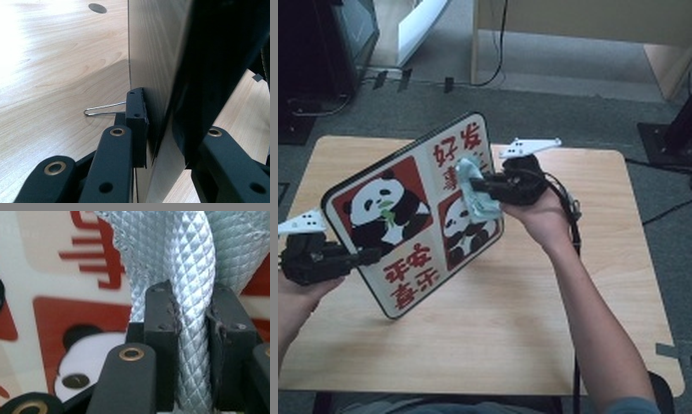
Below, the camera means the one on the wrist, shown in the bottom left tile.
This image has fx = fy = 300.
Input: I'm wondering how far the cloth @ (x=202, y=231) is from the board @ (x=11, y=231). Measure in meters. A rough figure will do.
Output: 0.08 m
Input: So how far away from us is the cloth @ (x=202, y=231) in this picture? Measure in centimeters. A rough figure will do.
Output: 8 cm
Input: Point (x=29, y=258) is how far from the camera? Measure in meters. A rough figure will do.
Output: 0.13 m
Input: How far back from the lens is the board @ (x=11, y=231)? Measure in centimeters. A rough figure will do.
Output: 12 cm
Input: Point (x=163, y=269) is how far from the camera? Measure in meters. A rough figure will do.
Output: 0.09 m
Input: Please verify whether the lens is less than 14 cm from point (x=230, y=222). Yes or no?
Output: Yes
